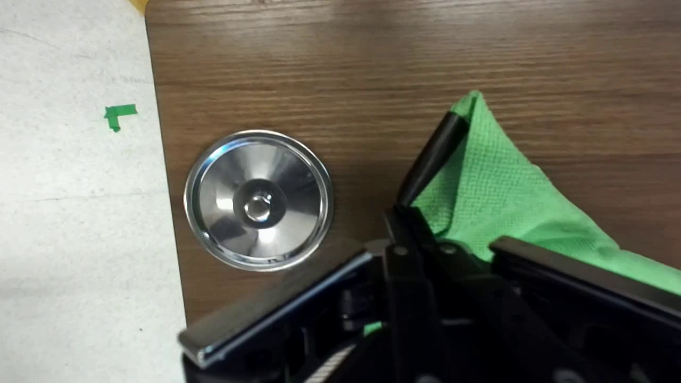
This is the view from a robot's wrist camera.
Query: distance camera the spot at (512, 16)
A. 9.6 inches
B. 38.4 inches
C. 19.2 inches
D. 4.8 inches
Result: A.
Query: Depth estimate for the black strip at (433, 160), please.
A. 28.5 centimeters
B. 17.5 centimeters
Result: B.
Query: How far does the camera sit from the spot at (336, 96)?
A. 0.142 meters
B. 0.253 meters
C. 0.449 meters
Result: B.
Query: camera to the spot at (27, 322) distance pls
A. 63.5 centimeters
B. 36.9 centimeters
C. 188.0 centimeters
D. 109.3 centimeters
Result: D.
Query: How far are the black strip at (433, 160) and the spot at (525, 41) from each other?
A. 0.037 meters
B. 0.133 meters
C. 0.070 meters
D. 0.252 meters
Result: B.
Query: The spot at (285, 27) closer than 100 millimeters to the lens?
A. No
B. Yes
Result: A.
